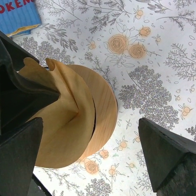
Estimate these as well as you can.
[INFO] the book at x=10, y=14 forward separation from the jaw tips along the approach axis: 31 cm
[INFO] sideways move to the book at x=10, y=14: left by 18 cm
